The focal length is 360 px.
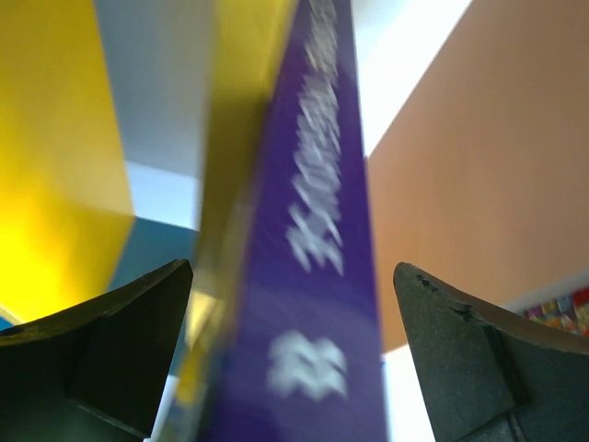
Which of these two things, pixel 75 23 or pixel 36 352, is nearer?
pixel 36 352

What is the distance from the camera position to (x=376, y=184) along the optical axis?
0.331 m

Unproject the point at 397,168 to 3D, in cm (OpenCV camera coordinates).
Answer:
(8.5, -4.7, 30.2)

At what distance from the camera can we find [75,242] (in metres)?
0.330

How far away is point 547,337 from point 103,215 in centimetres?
41.1

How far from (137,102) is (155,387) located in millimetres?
308

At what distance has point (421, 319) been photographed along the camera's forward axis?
119mm

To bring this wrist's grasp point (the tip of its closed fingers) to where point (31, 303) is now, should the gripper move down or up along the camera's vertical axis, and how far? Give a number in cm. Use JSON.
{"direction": "down", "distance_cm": 4.2}

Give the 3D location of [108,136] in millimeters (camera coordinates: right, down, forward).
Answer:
(-186, -87, 353)

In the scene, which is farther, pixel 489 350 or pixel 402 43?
pixel 402 43

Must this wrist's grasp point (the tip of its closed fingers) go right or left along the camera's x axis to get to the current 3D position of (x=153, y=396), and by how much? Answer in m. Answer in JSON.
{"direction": "left", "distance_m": 0.044}

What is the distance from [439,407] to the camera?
105mm

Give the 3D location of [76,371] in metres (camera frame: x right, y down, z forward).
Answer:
(-0.046, 0.031, 0.074)

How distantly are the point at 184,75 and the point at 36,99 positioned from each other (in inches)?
4.88

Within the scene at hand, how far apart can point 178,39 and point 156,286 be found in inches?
9.67

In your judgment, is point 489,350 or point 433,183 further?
point 433,183

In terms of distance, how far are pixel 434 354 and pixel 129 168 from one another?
0.417 metres

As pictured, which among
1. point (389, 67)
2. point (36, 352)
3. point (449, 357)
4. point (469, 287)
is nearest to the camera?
point (36, 352)

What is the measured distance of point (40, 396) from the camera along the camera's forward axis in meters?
0.064

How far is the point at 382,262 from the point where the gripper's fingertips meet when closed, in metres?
0.155

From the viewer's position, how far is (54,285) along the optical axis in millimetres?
304

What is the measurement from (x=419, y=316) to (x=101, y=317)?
0.096m

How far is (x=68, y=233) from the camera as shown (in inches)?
12.13

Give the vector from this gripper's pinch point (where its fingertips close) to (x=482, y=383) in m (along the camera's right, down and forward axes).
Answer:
(0.045, 0.017, -0.068)

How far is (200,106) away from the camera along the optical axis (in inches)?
13.42

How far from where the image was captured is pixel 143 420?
0.107 metres

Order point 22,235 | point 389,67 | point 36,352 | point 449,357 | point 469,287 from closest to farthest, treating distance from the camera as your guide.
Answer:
point 36,352, point 449,357, point 469,287, point 22,235, point 389,67
